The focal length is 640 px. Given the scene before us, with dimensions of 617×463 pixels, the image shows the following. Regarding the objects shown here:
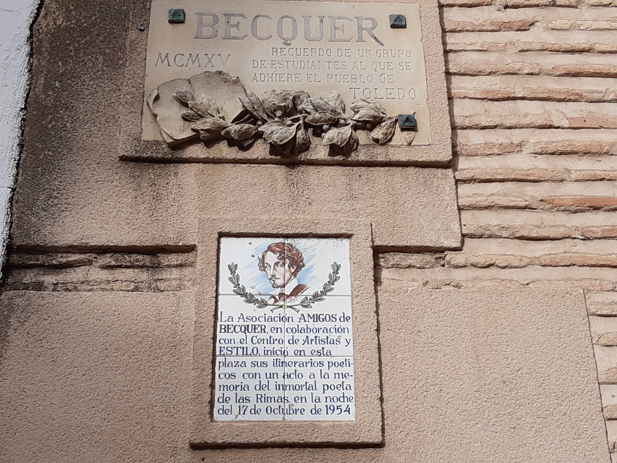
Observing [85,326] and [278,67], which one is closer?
[85,326]

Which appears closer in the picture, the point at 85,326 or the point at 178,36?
the point at 85,326

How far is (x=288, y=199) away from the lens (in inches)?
124

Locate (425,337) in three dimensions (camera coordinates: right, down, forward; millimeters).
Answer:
(530, 478, 2896)

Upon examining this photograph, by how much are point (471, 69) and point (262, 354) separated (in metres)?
1.97

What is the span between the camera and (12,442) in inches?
104

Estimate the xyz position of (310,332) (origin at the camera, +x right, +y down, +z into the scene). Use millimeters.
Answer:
(9, 449, 2848)

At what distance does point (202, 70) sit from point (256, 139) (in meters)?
0.50

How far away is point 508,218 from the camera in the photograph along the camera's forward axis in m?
3.21

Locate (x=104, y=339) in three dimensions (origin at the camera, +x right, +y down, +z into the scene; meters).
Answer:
(-0.90, 0.47, 2.82)

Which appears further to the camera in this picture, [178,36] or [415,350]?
[178,36]

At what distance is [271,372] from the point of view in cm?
277

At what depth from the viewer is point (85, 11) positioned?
3584 mm

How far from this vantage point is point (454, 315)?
9.64ft

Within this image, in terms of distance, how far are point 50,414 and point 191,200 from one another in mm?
1137

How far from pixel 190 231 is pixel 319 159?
747 millimetres

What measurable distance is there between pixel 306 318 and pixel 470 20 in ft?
6.77

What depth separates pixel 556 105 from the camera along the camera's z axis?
11.4ft

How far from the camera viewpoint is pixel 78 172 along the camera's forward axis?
316 cm

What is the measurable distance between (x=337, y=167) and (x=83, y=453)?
5.76ft

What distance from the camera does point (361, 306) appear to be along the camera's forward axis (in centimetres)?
290
